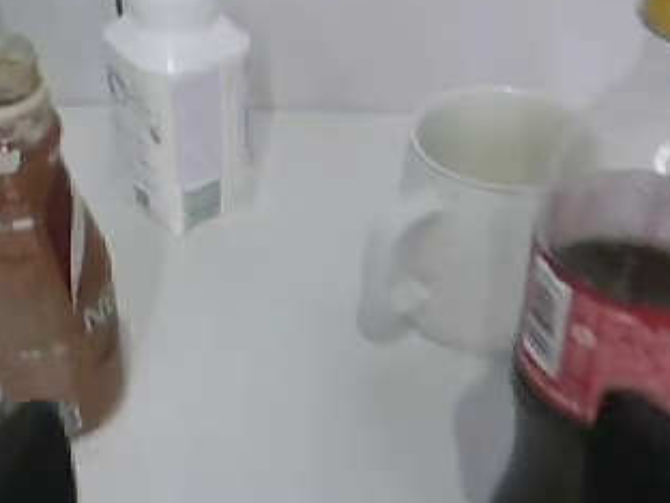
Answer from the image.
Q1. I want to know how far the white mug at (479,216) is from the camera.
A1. 403 mm

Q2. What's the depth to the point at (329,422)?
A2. 408 mm

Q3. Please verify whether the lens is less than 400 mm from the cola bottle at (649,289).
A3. yes

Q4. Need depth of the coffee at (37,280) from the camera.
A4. 351 mm

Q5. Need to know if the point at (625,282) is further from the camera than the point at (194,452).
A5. no

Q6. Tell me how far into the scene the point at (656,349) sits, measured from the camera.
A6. 260 mm

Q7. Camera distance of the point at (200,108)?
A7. 481 mm

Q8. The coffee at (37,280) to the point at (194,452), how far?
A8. 91 mm

